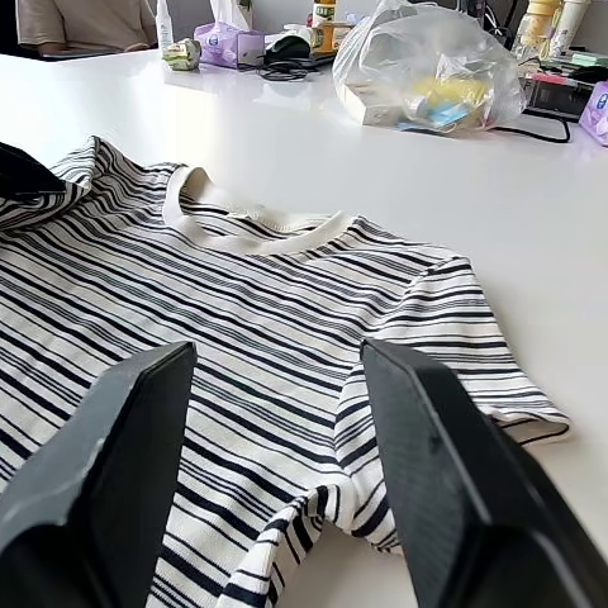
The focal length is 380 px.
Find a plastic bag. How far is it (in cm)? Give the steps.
Location: (424, 71)
Edges: (337, 56), (518, 80)
Size in the image = sqrt((518 - 337)^2 + (80 - 56)^2) = 183 px
Real size ≈ 26.4 cm
Depth = focal length * real size / size in the image = 380 * 26.4 / 183 = 54.8 cm
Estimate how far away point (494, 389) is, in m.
0.183
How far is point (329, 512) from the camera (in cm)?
12.1
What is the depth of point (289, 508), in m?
0.121
